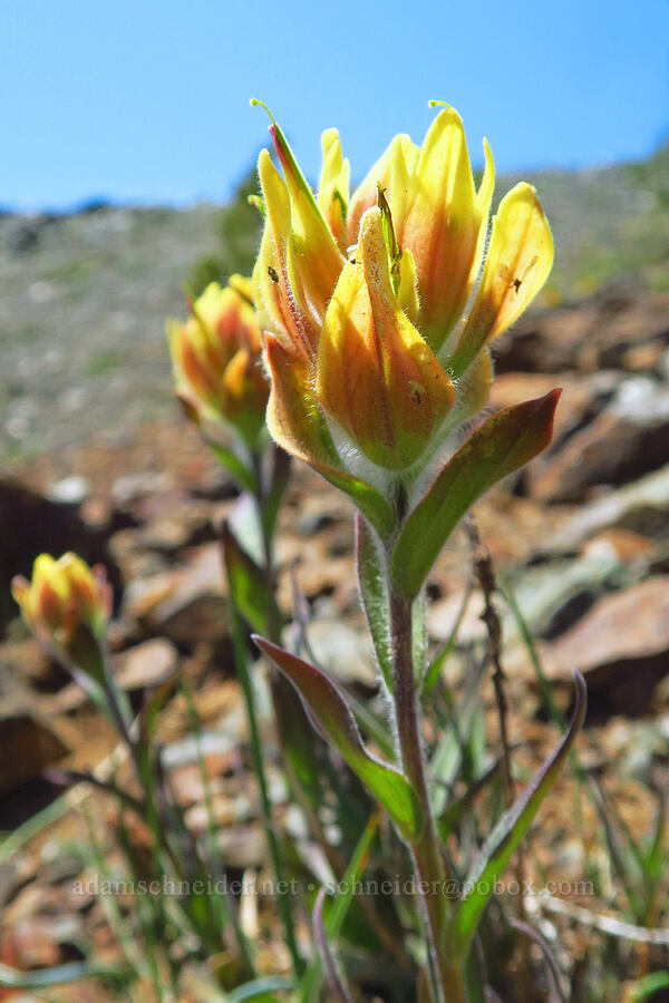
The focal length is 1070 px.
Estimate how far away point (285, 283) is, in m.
0.104
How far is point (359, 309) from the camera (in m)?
0.097
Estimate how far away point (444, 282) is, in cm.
10.5
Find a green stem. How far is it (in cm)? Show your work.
Pixel: (264, 788)
Edges: (231, 607), (298, 975)
Size in pixels = √((298 - 231)² + (975 - 607)²) = 374 px
True size ≈ 6.1 cm
Depth = focal length × true size / size in pixels = 1070 × 6.1 / 374 = 17.5 cm
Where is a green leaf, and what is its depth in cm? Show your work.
Pixel: (512, 831)
Edges: (456, 952), (585, 687)
Size in pixels = √((585 - 456)² + (952 - 687)²) = 295 px
True size ≈ 3.1 cm
Depth = focal length × true size / size in pixels = 1070 × 3.1 / 295 = 11.2 cm
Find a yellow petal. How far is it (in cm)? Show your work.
Pixel: (379, 361)
Edges: (364, 216), (399, 468)
Size in pixels = √((399 - 364)² + (468 - 216)²) = 254 px
True size ≈ 2.3 cm
Depth = focal length × true size / size in pixels = 1070 × 2.3 / 254 = 9.7 cm
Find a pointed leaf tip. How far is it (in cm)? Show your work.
Pixel: (469, 484)
Edges: (394, 584), (552, 390)
Size in pixels = √((552 - 394)² + (584 - 390)²) = 250 px
True size ≈ 2.3 cm
Depth = focal length × true size / size in pixels = 1070 × 2.3 / 250 = 9.8 cm
